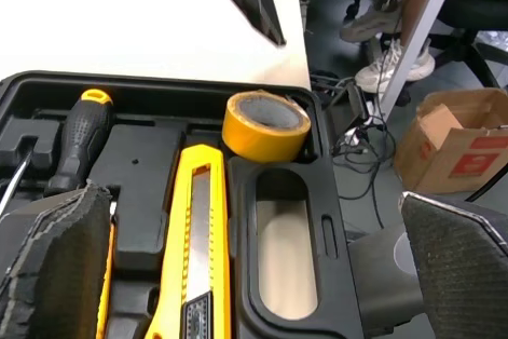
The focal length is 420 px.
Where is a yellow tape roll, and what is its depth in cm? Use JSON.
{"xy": [266, 127], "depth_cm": 22.2}
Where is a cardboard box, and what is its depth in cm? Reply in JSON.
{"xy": [465, 133], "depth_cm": 98.5}
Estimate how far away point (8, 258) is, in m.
0.061
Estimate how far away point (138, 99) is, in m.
0.258
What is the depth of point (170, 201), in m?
0.214
